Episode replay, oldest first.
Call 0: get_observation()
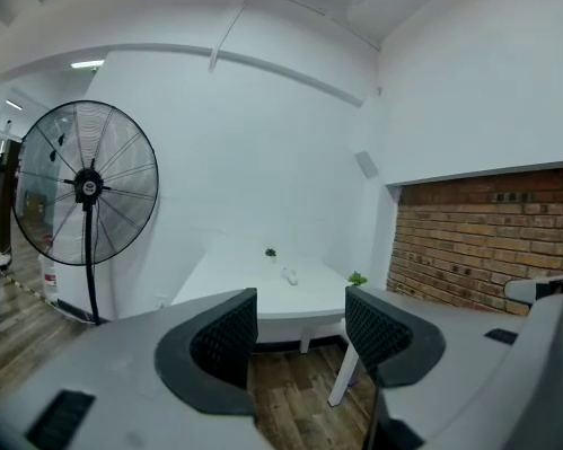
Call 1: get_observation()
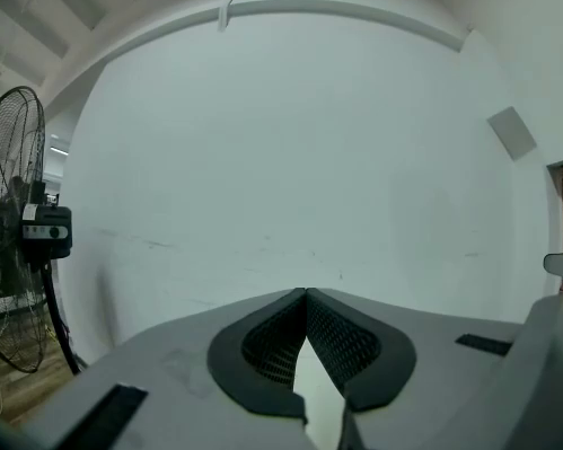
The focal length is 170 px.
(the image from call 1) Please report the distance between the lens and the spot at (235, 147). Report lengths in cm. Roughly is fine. 44 centimeters.
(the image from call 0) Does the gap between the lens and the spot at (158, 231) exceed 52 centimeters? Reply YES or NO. YES.
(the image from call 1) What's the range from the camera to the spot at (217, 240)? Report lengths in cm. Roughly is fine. 45 centimeters.
